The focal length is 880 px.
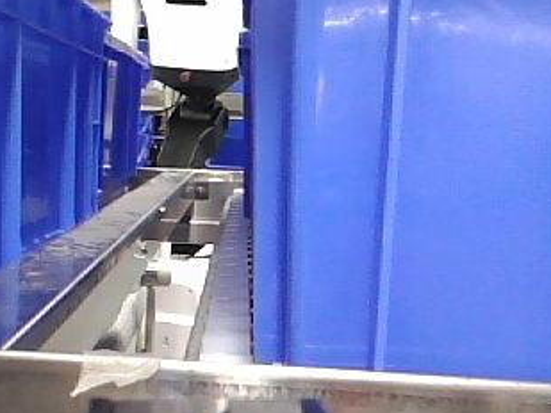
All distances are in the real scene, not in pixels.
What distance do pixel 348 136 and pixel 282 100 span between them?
2.2 cm

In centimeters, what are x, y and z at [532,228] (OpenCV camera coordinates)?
(7.4, 0.7, 26.3)

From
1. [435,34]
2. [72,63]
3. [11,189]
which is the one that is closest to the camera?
[435,34]

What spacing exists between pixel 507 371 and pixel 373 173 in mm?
74

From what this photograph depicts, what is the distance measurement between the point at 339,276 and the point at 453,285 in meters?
0.033

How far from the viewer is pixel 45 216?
55.6 centimetres

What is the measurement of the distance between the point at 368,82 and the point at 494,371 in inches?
3.79

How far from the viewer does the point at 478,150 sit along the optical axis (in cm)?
25.9

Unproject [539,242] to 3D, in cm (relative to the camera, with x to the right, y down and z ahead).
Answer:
(7.6, 1.1, 26.4)

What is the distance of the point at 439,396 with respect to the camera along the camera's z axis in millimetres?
277

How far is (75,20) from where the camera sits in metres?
0.576

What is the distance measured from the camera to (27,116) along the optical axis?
0.465m

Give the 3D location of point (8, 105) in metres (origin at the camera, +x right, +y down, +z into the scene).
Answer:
(-0.130, -0.049, 0.425)

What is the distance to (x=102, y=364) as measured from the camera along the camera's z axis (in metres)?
0.267

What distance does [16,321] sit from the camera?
0.328 m

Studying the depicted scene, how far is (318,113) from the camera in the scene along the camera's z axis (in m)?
0.256

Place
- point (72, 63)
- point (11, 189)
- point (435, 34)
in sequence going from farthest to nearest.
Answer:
point (72, 63)
point (11, 189)
point (435, 34)

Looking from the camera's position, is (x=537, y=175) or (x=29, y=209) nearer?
(x=537, y=175)

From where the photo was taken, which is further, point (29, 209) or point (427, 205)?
point (29, 209)

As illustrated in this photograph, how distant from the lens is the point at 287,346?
26.8 cm

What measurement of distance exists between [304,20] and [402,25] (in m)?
0.027

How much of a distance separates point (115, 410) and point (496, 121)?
0.597ft
